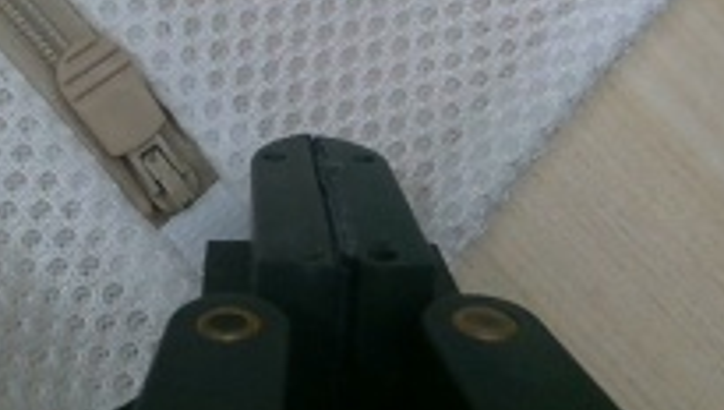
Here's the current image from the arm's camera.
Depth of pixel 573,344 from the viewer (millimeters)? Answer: about 122 mm
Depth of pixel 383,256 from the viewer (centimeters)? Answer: about 7.0 cm
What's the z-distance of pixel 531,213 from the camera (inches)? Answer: about 4.8 in
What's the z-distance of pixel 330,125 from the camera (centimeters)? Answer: about 10.4 cm
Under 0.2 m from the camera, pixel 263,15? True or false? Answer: true
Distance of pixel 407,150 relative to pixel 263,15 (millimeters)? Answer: about 27 mm
